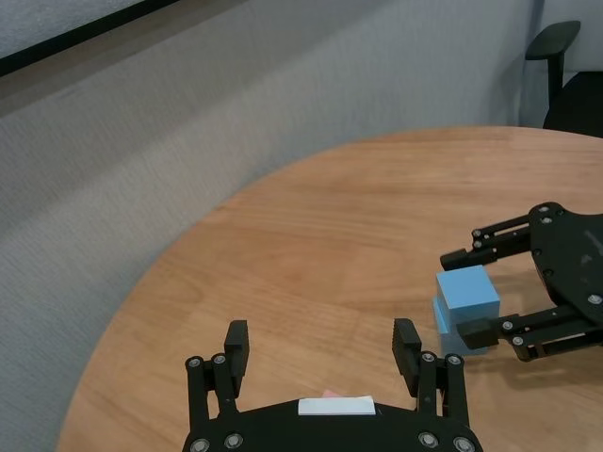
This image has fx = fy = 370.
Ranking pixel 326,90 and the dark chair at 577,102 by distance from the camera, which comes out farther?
the dark chair at 577,102
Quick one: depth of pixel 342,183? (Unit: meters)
approx. 0.466 m
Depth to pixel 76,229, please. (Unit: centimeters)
approx. 40.3 cm
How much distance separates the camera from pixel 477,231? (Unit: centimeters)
approx. 25.3 cm
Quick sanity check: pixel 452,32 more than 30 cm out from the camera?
yes
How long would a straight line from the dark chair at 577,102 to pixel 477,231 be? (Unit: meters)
approx. 1.039 m
